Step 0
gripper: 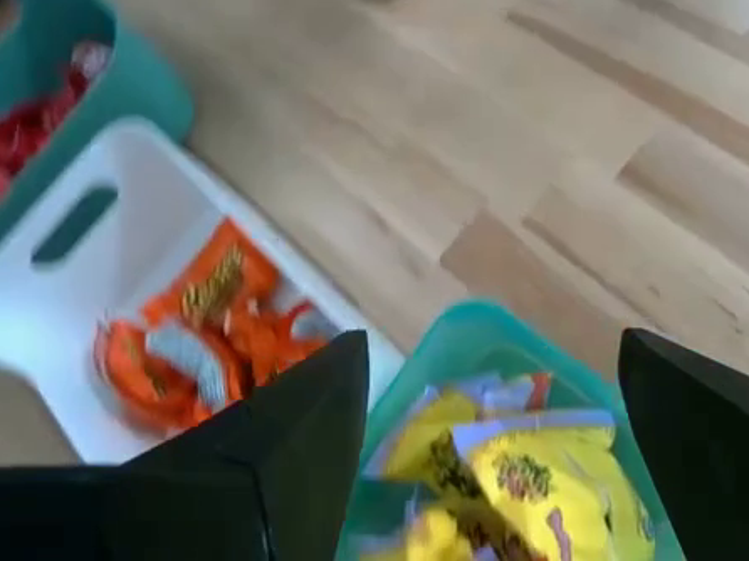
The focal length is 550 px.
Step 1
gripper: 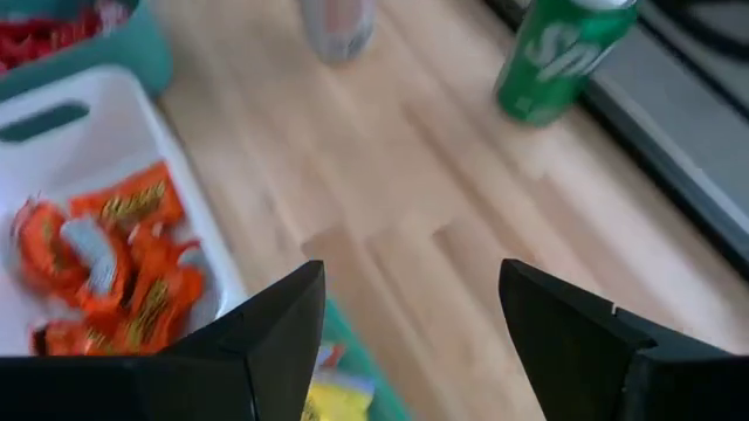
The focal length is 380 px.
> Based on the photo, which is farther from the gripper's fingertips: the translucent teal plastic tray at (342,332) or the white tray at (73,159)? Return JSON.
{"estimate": "white tray"}
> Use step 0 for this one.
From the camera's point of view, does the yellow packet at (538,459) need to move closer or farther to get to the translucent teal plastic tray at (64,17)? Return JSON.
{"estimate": "farther"}
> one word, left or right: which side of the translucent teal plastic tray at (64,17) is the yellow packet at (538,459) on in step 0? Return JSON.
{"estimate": "right"}
